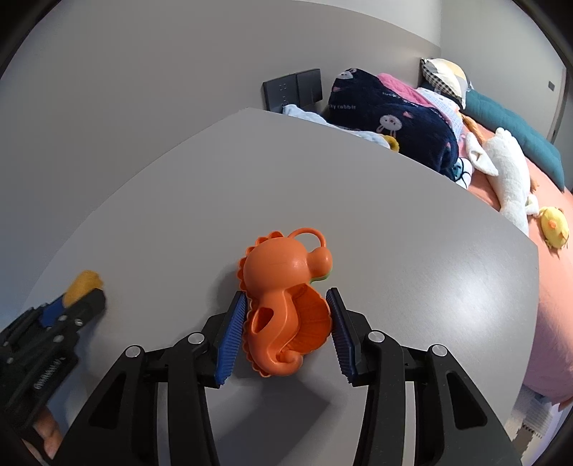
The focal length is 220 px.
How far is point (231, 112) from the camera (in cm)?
32.5
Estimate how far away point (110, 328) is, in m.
0.129
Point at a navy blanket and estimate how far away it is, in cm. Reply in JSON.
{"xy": [390, 121], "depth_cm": 33.6}
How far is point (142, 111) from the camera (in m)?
0.211
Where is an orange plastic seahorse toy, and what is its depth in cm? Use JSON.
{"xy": [282, 286], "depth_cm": 10.5}
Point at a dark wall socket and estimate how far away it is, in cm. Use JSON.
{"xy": [292, 88], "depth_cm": 37.5}
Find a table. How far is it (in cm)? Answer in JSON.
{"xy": [393, 222], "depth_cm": 16.6}
